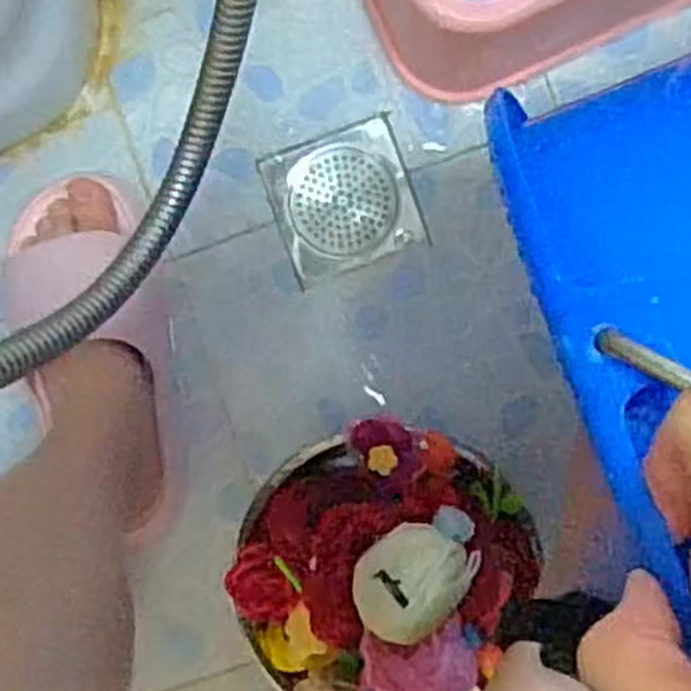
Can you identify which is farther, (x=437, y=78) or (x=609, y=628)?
(x=437, y=78)

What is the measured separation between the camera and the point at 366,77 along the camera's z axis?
653 millimetres

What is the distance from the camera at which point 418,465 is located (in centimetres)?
56.5

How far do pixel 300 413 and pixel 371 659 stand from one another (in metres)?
0.205

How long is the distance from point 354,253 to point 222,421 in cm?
15.6

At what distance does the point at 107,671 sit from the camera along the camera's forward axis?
35.0 cm

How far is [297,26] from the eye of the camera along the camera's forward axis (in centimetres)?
64.0

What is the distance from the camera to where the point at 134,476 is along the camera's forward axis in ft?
2.086

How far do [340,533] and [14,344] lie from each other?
297mm

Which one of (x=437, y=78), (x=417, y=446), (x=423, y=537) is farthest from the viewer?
(x=437, y=78)

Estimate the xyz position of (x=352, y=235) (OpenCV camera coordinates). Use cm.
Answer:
(0.5, -8.1, 66.6)

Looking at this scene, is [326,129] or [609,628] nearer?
[609,628]

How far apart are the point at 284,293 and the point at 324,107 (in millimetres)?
138

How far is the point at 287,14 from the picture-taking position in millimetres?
637

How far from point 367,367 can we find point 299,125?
184mm

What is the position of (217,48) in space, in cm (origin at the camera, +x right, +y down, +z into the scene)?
(-4.6, -10.6, 32.0)

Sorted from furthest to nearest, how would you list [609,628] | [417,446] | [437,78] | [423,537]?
[437,78] > [417,446] > [423,537] > [609,628]

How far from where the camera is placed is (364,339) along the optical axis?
0.671 metres

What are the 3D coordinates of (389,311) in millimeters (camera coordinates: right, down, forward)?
(32, -25, 670)

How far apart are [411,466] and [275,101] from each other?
0.918 ft

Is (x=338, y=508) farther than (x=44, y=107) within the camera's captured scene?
No

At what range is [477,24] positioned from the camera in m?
0.520

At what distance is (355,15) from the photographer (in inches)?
25.35
